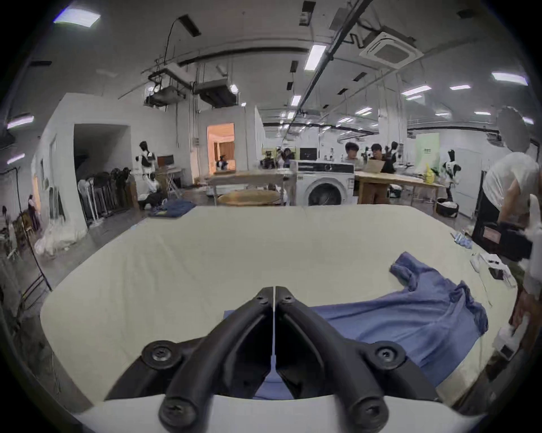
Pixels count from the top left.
Give the depth of pixel [368, 243] relative to the camera. Give it in centimetres.
Answer:
54.7 centimetres
Give the depth of pixel [323, 183] relative to the camera. Give it in centimetres.
Answer:
145.1 centimetres
Give the depth of pixel [145, 232] relative to the camera. Give it in centimetres.
Answer:
62.6 centimetres
